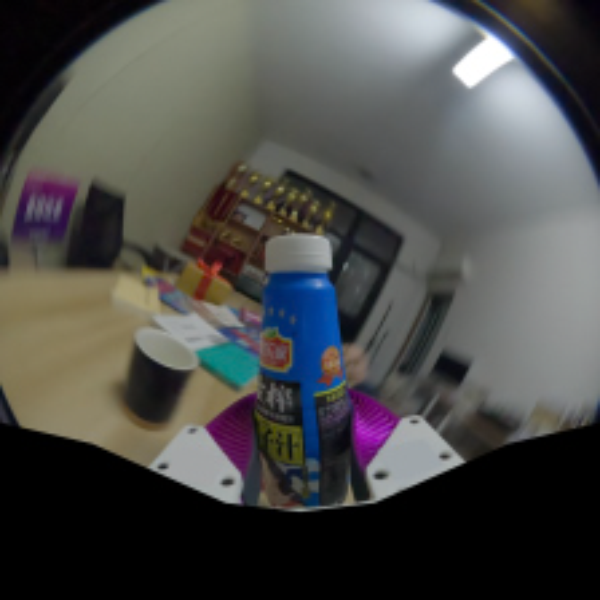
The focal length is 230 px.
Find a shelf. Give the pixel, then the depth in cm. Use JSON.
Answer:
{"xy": [269, 210], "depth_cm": 328.7}

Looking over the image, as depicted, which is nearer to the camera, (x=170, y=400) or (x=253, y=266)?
(x=170, y=400)

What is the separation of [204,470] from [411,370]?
3981mm

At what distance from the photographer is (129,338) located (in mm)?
337

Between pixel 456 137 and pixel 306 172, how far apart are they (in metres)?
2.559

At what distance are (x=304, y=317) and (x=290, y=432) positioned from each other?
5.2 cm

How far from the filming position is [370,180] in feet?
10.818

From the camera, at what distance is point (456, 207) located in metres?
2.629

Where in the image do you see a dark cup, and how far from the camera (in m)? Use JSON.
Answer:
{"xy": [159, 376], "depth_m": 0.191}

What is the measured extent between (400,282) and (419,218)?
1202 millimetres

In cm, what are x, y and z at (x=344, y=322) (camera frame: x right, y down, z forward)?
(70.1, 39.5, 379.6)

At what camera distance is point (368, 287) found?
149.49 inches

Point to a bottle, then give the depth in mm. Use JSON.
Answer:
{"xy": [295, 362], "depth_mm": 92}

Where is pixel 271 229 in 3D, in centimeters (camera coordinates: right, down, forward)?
(-43.4, -102.2, 331.5)

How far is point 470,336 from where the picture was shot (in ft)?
7.415

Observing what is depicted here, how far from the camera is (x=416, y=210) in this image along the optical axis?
3.382 meters

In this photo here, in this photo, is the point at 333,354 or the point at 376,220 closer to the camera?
the point at 333,354

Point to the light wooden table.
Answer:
(60, 336)

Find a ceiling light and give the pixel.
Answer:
[483,60]

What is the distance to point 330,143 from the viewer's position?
2809 millimetres

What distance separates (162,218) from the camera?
2226 millimetres

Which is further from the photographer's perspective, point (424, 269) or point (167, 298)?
point (424, 269)
